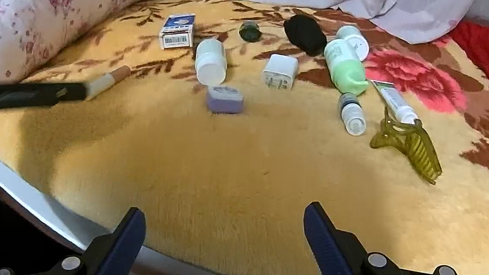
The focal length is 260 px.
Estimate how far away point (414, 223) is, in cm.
13.4
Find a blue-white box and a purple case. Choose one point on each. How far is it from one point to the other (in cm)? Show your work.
Blue-white box: pixel (178, 31), depth ~ 37.5 cm
Purple case: pixel (225, 100), depth ~ 23.2 cm
Difference in the image plane ~ 15.1 cm
Depth difference = 37.5 - 23.2 = 14.3 cm
Total distance = sqrt(difference in the image plane**2 + depth difference**2) = sqrt(15.1**2 + 14.3**2) = 20.8 cm
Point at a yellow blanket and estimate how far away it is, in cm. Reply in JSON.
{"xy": [265, 180], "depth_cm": 17.6}
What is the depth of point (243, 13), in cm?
53.6
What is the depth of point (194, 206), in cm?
17.3
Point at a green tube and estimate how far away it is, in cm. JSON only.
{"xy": [344, 65], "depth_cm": 29.4}
